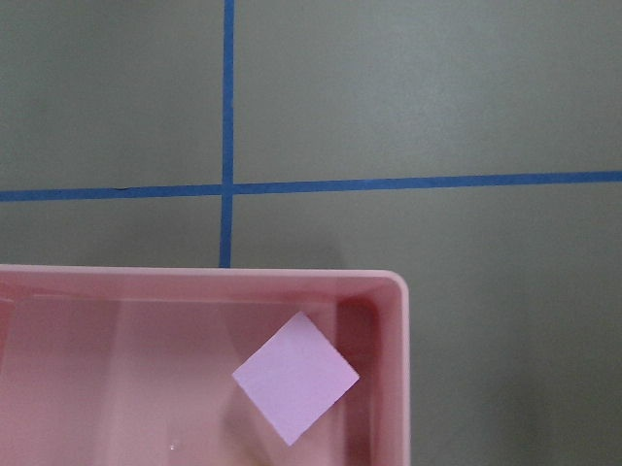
Quick one: point (80,414) nearer the lens than the lilac block at (293,377)?
Answer: Nope
Along the viewing direction, how far away is point (1,182), in centimetres?
Answer: 41 centimetres from the camera.
Tell me if point (234,240) is nearer to the camera than 97 centimetres.
Answer: Yep
Camera distance of point (512,165), in centimetres?
Answer: Approximately 41 centimetres.
Could you tell me how far apart point (1,182) and point (234,240) really are, in centimetres?
Answer: They're about 23 centimetres apart.
Kindly provide the distance between point (364,40) and the lilac block at (293,377). Use centimetres.
Answer: 32 centimetres or so.
